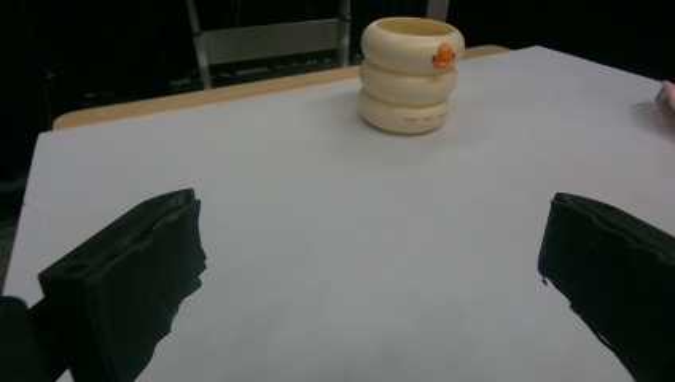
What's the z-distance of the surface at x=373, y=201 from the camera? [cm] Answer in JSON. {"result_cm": 28}
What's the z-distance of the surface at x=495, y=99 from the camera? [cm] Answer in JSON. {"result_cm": 46}
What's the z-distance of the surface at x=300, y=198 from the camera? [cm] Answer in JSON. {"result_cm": 28}
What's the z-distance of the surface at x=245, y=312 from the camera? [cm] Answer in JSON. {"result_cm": 20}
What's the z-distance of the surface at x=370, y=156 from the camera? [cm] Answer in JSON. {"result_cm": 34}
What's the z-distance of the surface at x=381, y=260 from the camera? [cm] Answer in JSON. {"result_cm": 23}
